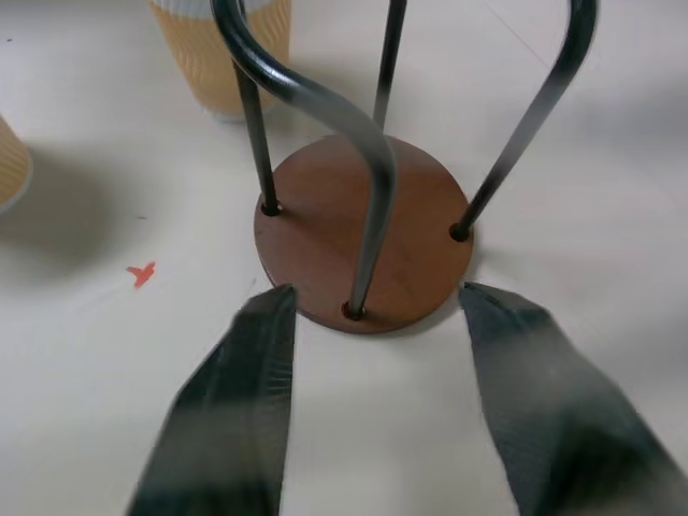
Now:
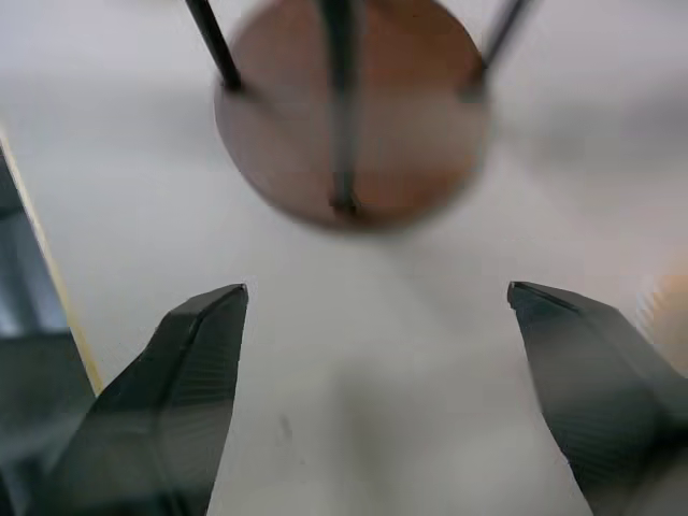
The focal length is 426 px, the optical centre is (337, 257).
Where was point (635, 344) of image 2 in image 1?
on the gripper
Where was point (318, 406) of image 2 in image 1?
out of view
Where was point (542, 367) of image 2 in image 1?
on the gripper
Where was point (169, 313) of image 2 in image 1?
on the gripper
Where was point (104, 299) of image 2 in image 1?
out of view
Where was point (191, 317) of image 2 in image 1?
on the gripper
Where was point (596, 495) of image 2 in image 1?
on the gripper
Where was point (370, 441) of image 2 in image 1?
out of view
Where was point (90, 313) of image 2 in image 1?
out of view
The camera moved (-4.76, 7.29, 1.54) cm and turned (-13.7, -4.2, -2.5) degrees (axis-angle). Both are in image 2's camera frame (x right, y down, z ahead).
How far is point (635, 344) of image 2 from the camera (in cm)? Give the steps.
Same point in image 1: it moves with the camera, so can't triangulate
Depth ≈ 6.7 cm
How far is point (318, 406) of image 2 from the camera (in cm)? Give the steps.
Same point in image 1: out of view, so can't triangulate
Depth ≈ 14.2 cm
